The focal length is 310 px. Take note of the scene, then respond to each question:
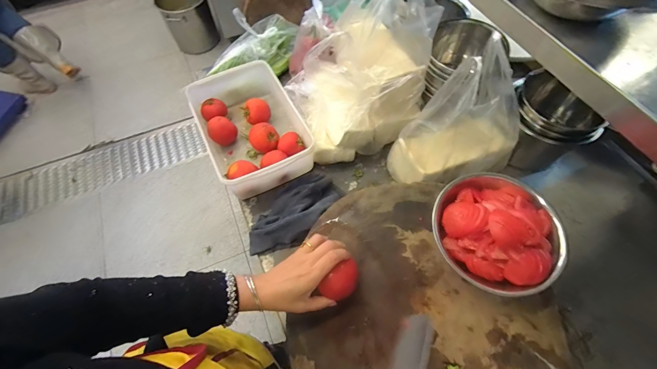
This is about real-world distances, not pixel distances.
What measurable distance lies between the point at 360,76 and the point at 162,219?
4.131ft

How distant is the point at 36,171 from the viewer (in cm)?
164.8

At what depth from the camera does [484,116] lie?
540 mm

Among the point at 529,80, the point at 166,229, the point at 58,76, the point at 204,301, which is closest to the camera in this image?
the point at 204,301

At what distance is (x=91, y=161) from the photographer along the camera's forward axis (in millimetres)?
1664

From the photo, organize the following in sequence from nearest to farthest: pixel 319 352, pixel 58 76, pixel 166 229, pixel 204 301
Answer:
pixel 204 301, pixel 319 352, pixel 166 229, pixel 58 76

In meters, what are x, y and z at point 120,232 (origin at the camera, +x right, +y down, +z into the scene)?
(-0.960, 0.222, 1.452)

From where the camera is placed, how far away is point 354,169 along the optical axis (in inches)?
26.99

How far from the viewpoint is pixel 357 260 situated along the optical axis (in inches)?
19.60

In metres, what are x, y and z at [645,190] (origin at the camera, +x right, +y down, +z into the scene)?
(0.647, 0.013, 0.641)

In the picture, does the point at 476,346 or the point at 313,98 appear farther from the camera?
the point at 313,98

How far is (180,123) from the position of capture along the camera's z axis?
5.689ft

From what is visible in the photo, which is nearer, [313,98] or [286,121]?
[313,98]

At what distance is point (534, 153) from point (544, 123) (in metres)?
0.062

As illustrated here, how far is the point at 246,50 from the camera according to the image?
0.759m

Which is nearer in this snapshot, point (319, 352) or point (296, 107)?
point (319, 352)

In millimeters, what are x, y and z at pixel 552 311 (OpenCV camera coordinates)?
(328, 186, 460)

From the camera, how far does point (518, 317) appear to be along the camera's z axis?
459 mm

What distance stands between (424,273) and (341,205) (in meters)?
0.173

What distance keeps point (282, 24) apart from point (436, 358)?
78.1 centimetres

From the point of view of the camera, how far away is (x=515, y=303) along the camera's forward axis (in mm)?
467

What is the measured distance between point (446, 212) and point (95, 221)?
1663mm

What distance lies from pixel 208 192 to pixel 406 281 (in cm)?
124.2
